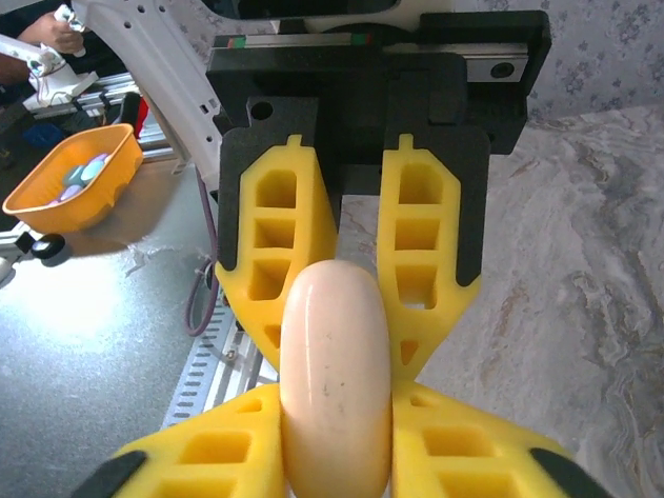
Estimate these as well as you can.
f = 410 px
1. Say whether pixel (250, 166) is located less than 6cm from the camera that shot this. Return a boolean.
false
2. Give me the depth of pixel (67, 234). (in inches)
Somewhere near 26.9in.
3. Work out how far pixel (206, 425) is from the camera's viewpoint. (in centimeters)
It's 7.2cm away.
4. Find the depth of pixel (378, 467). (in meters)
Around 0.074m.
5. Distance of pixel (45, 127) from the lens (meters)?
Roughly 1.139m.
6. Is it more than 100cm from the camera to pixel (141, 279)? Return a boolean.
false
